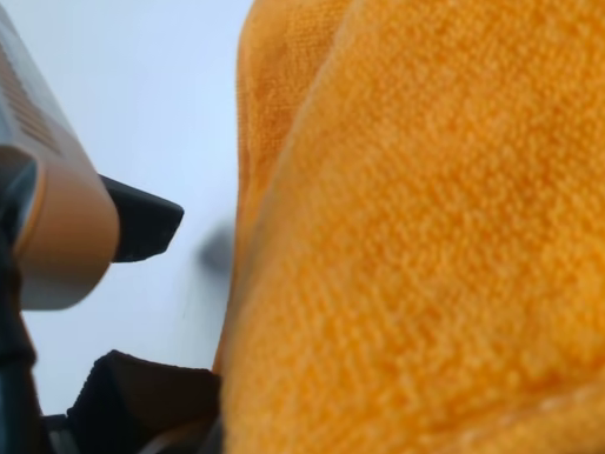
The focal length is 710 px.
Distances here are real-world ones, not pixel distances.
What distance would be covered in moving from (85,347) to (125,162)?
0.237ft

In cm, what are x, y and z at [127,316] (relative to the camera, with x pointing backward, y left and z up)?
(-26.0, 6.3, -3.3)

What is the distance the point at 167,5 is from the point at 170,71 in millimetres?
27

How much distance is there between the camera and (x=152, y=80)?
269mm

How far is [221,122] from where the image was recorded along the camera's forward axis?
0.24m

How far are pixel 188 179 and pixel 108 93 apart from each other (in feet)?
0.23

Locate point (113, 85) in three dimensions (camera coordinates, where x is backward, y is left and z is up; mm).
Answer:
(-286, 76, 57)

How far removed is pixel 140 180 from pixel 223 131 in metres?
0.05

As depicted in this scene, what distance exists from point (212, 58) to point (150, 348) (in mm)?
103

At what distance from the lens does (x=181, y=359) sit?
23.8cm

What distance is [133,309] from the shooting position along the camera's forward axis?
25.8 centimetres

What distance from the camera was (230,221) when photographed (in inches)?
9.04

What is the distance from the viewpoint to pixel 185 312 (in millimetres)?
239

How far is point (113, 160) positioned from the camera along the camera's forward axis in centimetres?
27.9

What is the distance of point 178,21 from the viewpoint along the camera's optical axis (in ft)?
0.86

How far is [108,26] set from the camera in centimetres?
29.5

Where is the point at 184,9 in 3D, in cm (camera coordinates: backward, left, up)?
(-26.1, 4.3, 8.0)
